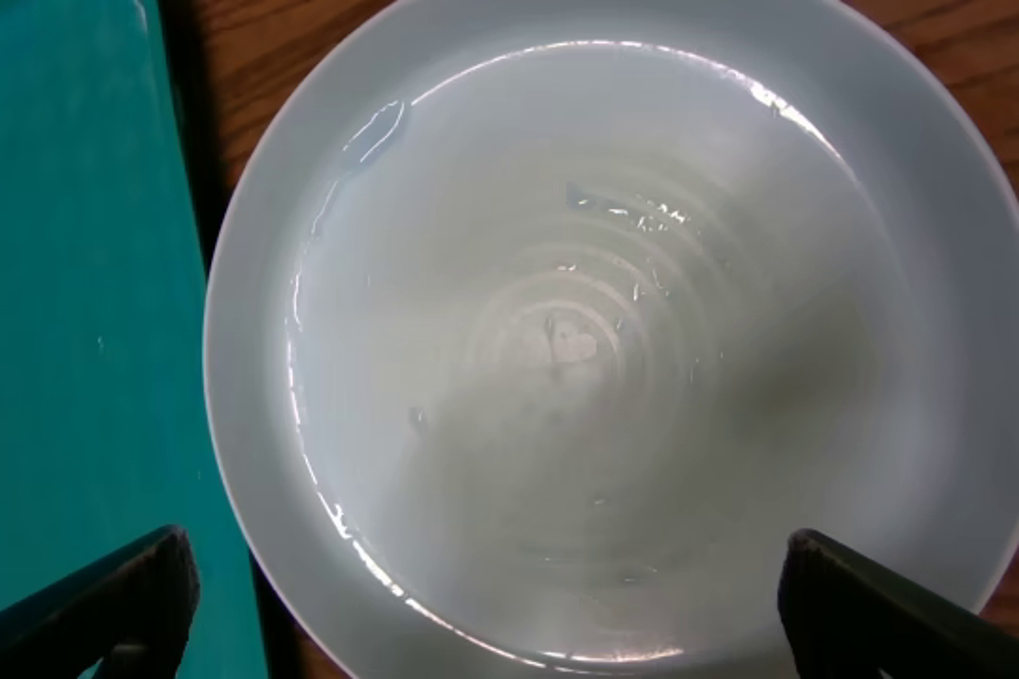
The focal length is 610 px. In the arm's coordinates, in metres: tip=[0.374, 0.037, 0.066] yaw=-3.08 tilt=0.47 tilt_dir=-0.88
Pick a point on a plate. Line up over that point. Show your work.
Plate: pixel (627, 310)
Where the gripper would land: (561, 458)
Offset right in the image ≈ 0.016 m
Offset up in the image ≈ 0.038 m
Image right, in the arm's axes = (cos(yaw), sin(yaw)) = (cos(-3.08), sin(-3.08)) = (-0.998, -0.062)
Image up, in the arm's axes = (-sin(yaw), cos(yaw)) = (0.062, -0.998)
Move = offset right · image right + offset up · image up = 0.016 · (-0.998, -0.062) + 0.038 · (0.062, -0.998) = (-0.014, -0.039) m
Target = tip + move = (0.374, 0.037) + (-0.014, -0.039) = (0.360, -0.002) m
Length of the move = √((-0.014)² + (-0.039)²) = 0.041 m
Lined up already (within 0.02 m)? 0.041 ≥ 0.02, so no
